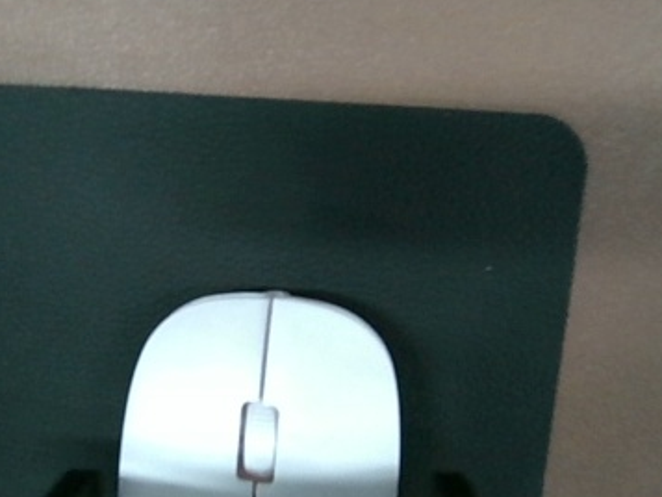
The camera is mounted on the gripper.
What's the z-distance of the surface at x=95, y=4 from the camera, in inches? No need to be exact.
6 in
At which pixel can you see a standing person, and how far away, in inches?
I can't spot any standing person.
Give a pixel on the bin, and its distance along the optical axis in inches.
No bin in view, so I can't say.
